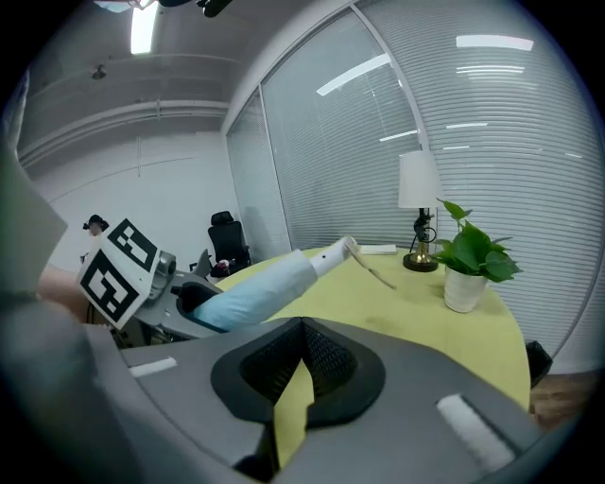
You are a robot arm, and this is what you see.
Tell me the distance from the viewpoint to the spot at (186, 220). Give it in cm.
Around 173.0 centimetres.

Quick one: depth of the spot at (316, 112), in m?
Around 0.738 metres.

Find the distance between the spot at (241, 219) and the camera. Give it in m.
Around 2.067 metres.

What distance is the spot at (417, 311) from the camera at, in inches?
Around 9.7 inches.

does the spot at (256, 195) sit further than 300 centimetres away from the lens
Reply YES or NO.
NO.

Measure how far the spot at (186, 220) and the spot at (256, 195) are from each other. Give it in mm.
Around 1193 millimetres.

